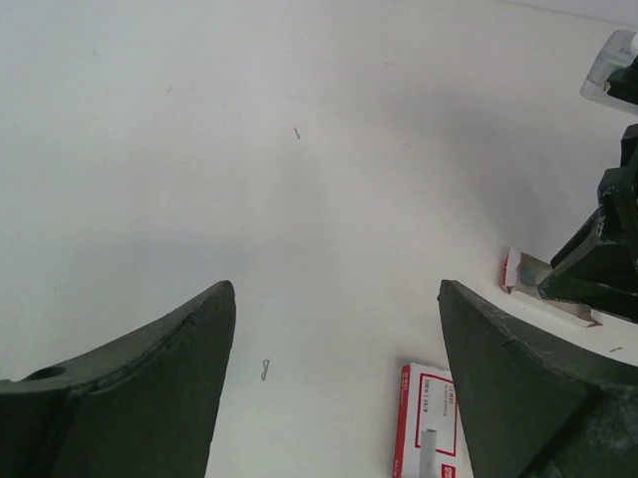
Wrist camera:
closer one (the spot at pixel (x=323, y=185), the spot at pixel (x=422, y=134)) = The spot at pixel (x=323, y=185)
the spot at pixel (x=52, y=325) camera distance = 251 millimetres
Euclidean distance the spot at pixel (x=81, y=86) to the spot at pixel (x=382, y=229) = 265 millimetres
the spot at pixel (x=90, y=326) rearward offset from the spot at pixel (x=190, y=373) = 148 millimetres
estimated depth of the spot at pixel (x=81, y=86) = 352 millimetres
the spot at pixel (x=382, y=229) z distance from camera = 330 millimetres
